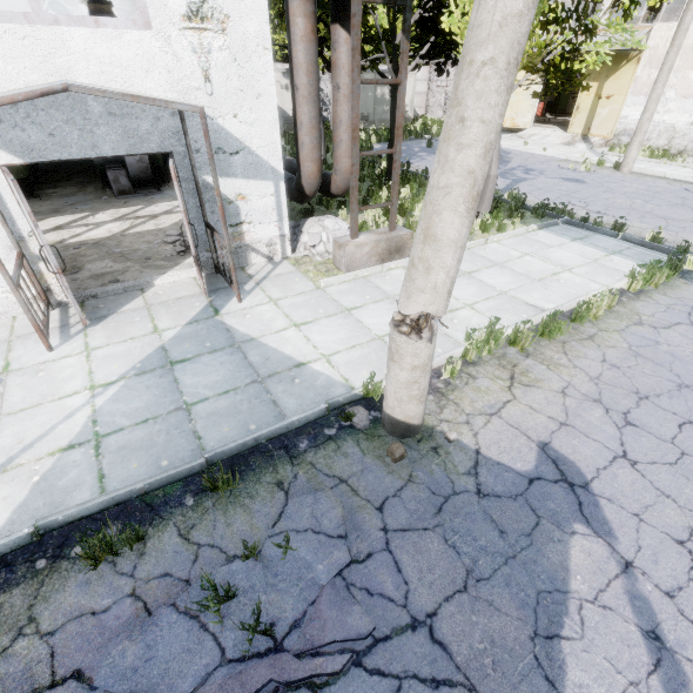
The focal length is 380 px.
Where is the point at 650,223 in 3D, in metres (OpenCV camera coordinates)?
(8.75, -3.52, 10.72)

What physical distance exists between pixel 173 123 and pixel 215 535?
6452 millimetres

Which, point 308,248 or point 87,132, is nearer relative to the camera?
point 87,132

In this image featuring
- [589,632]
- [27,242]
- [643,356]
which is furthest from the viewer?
[27,242]

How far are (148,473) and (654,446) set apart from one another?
18.7 ft

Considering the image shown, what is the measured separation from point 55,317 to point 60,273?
1.32 meters

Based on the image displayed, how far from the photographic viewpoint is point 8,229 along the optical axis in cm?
595

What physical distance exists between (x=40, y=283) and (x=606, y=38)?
90.6 ft

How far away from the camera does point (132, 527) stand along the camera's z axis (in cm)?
354

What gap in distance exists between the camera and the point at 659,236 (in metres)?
9.18

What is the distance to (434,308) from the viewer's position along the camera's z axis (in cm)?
340

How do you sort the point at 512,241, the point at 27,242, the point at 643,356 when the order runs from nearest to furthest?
the point at 643,356 → the point at 27,242 → the point at 512,241

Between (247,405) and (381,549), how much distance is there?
2.42 meters

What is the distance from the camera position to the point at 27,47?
5.24 meters

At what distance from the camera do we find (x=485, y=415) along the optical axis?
4674 mm

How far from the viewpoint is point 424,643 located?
277cm

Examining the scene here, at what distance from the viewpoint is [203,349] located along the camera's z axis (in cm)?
583

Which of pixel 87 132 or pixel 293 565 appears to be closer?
pixel 293 565

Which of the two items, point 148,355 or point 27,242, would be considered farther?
point 27,242

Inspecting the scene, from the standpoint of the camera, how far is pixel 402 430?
4.29 m

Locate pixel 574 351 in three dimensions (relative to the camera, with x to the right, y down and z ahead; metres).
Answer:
(3.55, 0.09, 5.75)

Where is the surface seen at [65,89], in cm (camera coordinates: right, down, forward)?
(-325, -296, 451)

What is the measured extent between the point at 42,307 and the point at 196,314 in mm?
2746
